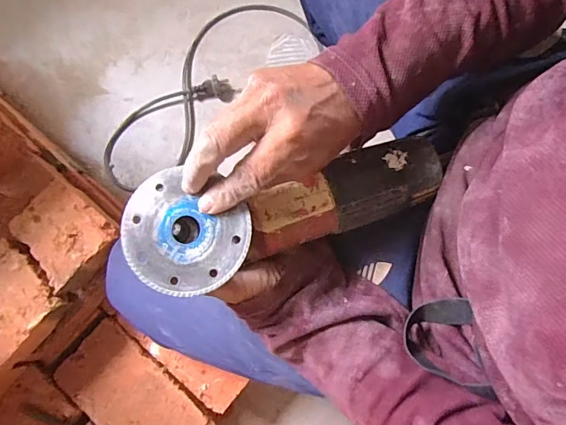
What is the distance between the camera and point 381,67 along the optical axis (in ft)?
0.980

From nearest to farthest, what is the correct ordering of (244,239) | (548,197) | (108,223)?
(548,197), (244,239), (108,223)

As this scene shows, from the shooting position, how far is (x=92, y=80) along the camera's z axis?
73.1 cm

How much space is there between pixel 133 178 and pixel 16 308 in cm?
28.1

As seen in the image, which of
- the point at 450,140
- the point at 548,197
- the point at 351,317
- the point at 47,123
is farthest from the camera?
the point at 47,123

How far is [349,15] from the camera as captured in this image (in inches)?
18.41

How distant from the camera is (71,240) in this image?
490 mm

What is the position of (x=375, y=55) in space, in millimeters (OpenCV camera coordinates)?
(63, -106, 298)

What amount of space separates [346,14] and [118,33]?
44.6 cm

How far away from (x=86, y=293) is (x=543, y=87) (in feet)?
1.663

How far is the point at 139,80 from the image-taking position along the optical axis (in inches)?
28.86

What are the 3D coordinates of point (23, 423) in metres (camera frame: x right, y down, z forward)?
(-0.321, 0.262, 0.545)

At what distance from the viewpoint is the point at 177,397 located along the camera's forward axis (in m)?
0.559

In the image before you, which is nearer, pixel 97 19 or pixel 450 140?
pixel 450 140

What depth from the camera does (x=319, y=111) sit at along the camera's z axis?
0.909 feet

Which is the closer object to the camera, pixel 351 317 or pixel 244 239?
pixel 244 239

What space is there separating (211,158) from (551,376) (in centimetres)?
21.4

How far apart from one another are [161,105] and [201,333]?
1.423 ft

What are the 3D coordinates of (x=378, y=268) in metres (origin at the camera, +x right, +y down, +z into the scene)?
(0.085, 0.049, 0.389)

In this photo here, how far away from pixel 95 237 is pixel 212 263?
0.247 metres

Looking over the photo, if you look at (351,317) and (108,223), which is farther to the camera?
(108,223)

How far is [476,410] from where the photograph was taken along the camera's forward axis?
31.3 cm

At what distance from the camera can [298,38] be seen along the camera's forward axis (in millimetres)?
741
